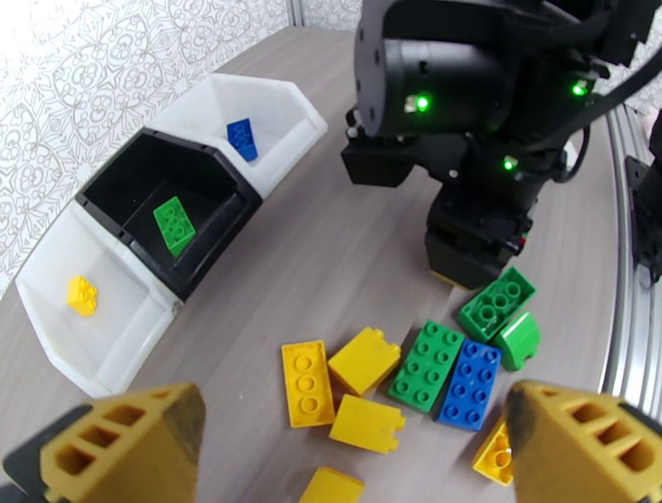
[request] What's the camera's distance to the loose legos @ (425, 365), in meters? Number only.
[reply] 0.229
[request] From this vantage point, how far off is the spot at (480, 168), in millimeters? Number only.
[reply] 188
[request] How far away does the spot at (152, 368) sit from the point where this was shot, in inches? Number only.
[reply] 10.0
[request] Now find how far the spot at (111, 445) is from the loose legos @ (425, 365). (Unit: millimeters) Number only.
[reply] 213
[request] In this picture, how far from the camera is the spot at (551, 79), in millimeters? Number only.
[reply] 111
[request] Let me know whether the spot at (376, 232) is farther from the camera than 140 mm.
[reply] Yes
